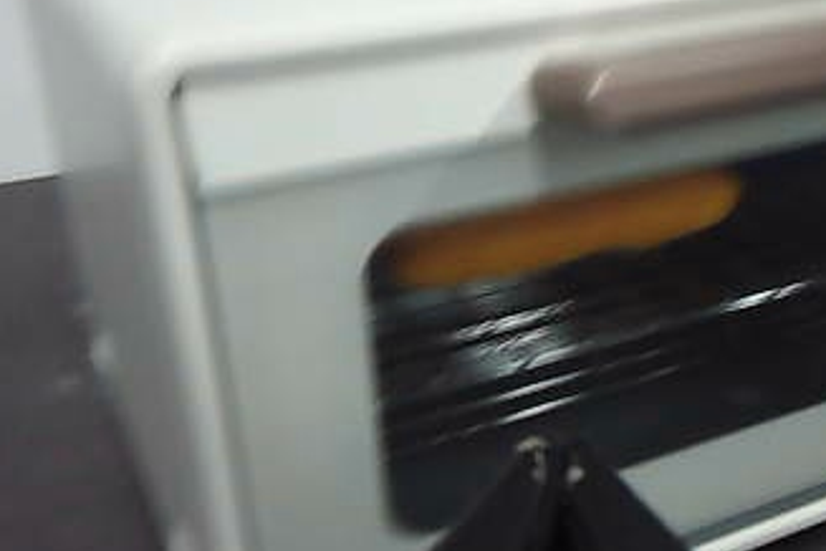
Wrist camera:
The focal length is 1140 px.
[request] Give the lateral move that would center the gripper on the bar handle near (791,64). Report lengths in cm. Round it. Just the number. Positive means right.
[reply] +5
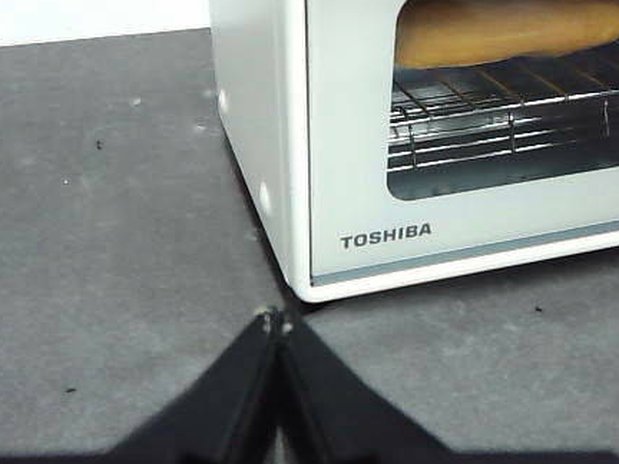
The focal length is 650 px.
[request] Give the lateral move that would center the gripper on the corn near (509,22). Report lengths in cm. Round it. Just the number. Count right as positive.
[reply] +12
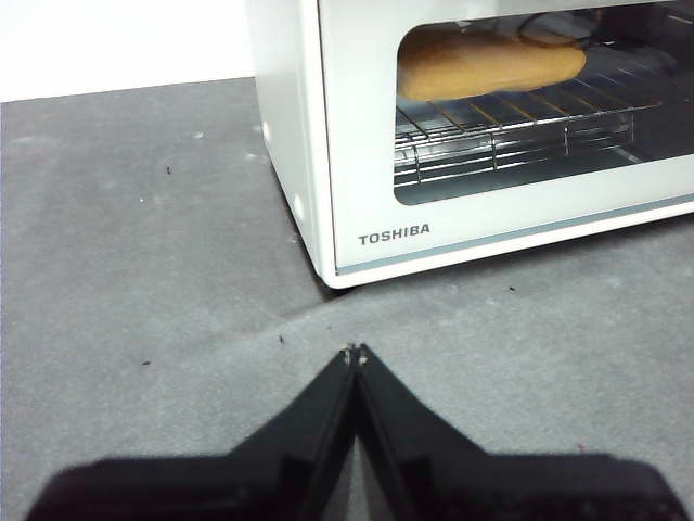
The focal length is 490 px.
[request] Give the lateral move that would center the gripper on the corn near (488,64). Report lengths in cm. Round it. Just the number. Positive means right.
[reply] +8
